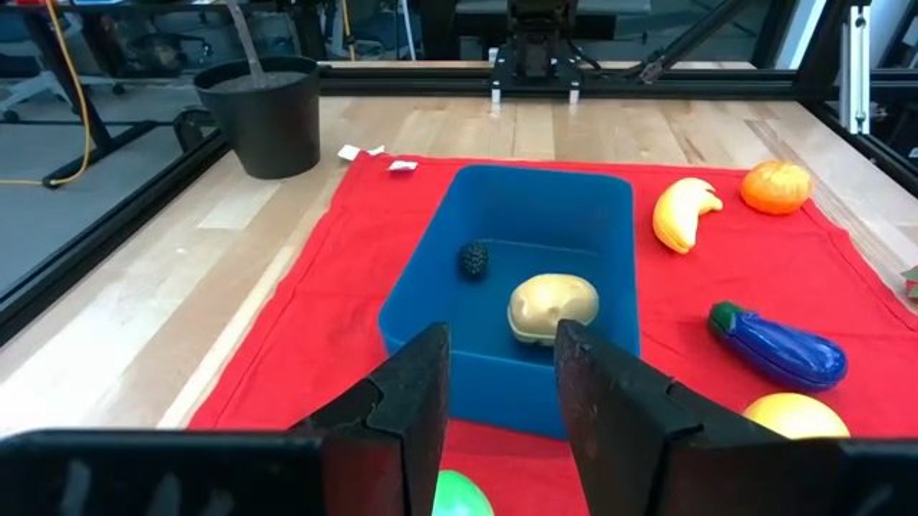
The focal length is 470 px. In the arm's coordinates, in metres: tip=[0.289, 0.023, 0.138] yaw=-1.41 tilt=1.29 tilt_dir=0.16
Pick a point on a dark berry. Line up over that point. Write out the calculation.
Dark berry: at (474, 252)
Going straight down, the gripper lands: below the picture
Offset right in the picture ≈ -0.005 m
Offset up in the picture ≈ 0.208 m
Picture right, in the arm's axes = (cos(yaw), sin(yaw)) = (cos(-1.41), sin(-1.41)) = (0.160, -0.987)
Picture up, in the arm's axes = (-sin(yaw), cos(yaw)) = (0.987, 0.160)
Move = offset right × picture right + offset up × picture up = -0.005 × (0.160, -0.987) + 0.208 × (0.987, 0.160) = (0.204, 0.038) m
Target = tip + move = (0.289, 0.023) + (0.204, 0.038) = (0.493, 0.061) m
Length of the move = √(0.204² + 0.038²) = 0.208 m
Lined up before moving (within 0.02 m)? 0.208 ≥ 0.02, so no
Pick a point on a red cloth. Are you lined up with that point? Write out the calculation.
Red cloth: at (779, 264)
Going straight down, the gripper lands: below the picture
Offset right in the picture ≈ 0.228 m
Offset up in the picture ≈ 0.205 m
Picture right, in the arm's axes = (cos(yaw), sin(yaw)) = (cos(-1.41), sin(-1.41)) = (0.160, -0.987)
Picture up, in the arm's axes = (-sin(yaw), cos(yaw)) = (0.987, 0.160)
Move = offset right × picture right + offset up × picture up = 0.228 × (0.160, -0.987) + 0.205 × (0.987, 0.160) = (0.239, -0.192) m
Target = tip + move = (0.289, 0.023) + (0.239, -0.192) = (0.528, -0.169) m
Length of the move = √(0.239² + (-0.192)²) = 0.307 m
Lined up (within 0.02 m)? 0.307 ≥ 0.02, so no
